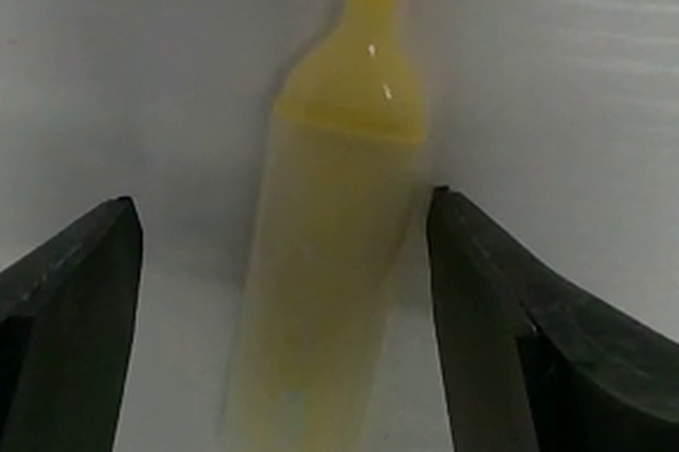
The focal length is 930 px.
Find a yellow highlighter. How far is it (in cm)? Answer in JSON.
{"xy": [345, 162], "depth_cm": 14.7}
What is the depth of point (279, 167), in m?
0.151
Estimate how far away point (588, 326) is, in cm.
9.0
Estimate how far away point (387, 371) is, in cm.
16.4
